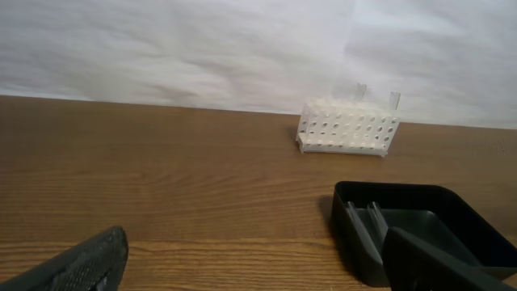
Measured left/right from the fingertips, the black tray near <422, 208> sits 9.6 inches to the right.
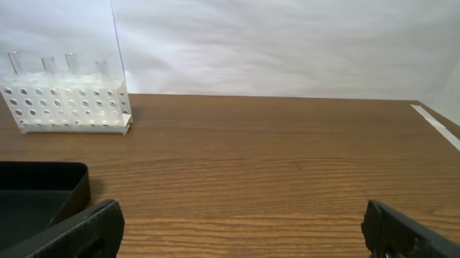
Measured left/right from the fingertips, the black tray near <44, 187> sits 10.5 inches to the left.
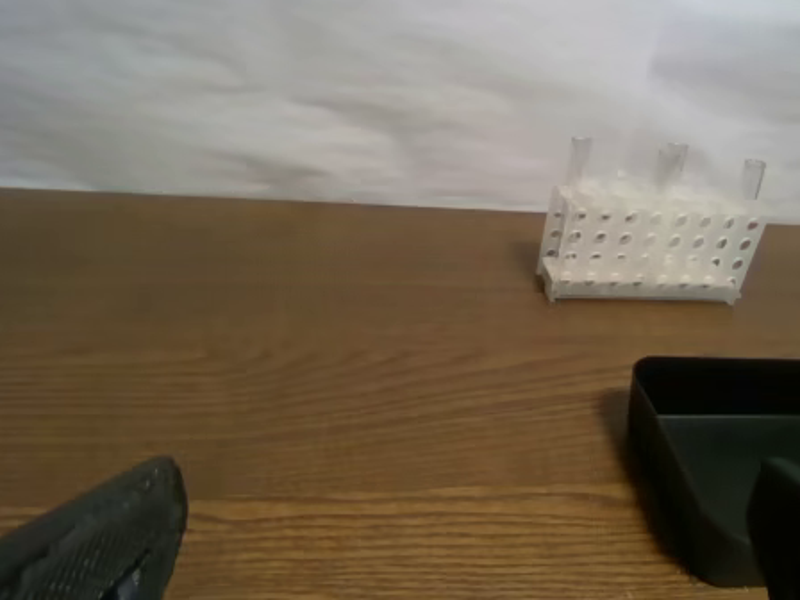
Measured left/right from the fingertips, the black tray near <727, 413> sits 6.6 inches to the right.
